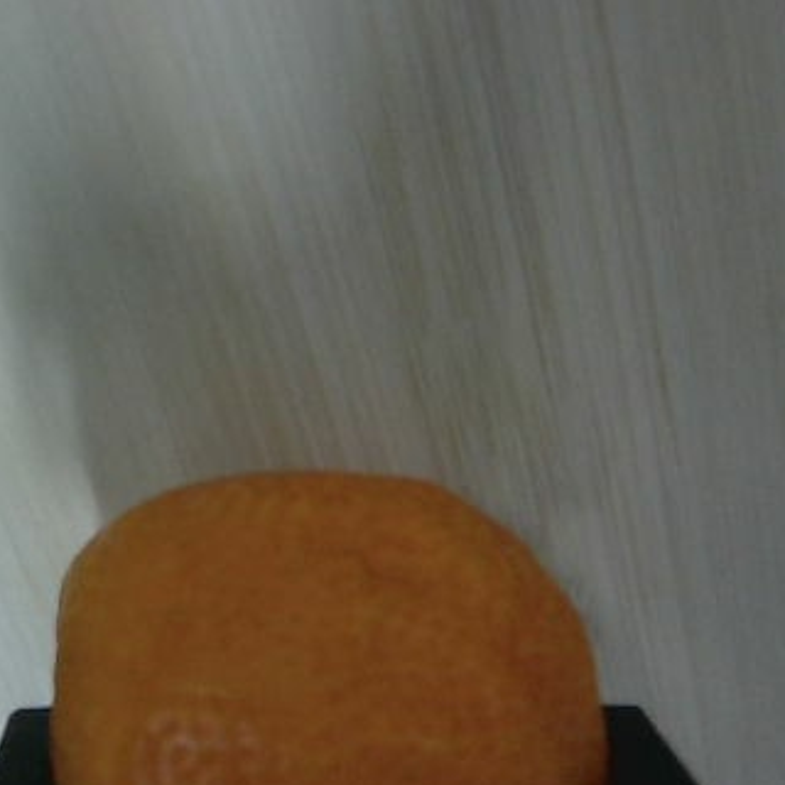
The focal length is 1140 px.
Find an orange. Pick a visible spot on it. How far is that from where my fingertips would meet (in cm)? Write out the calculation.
Where the fingertips would meet: at (320, 760), depth ~ 16.0 cm
Orange: at (325, 693), depth ~ 12.4 cm
Ahead = object depth - fingertip depth = 12.4 - 16.0 = -3.6 cm
Right of the fingertips ~ -0.2 cm
Down from the fingertips ~ -2.1 cm
Distance = sqrt(ahead**2 + right**2 + down**2) = sqrt((-3.6)**2 + (-0.2)**2 + (-2.1)**2) = 4.2 cm
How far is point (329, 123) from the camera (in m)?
0.150
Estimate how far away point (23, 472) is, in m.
0.177
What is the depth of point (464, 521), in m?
0.165
